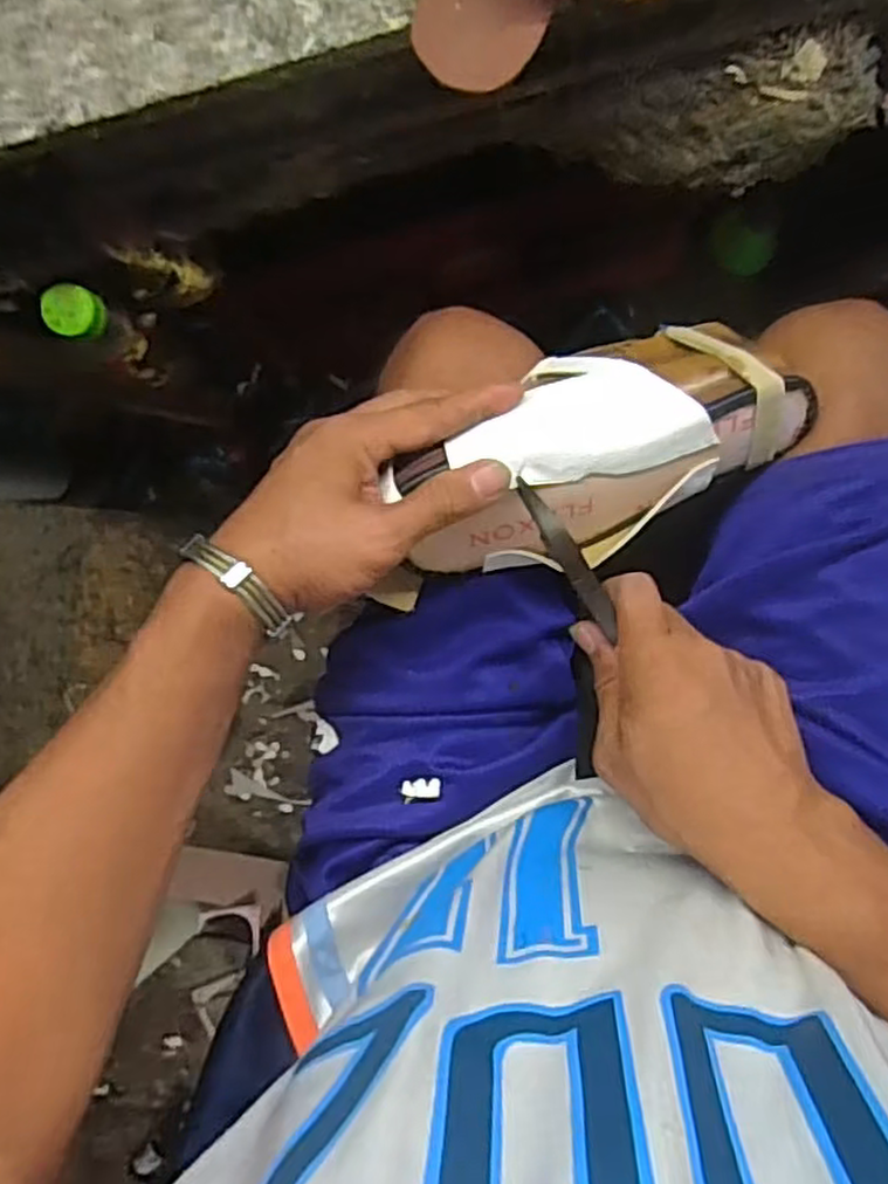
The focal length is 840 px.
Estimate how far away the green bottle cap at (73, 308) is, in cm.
48.4
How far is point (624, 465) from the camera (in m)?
0.42
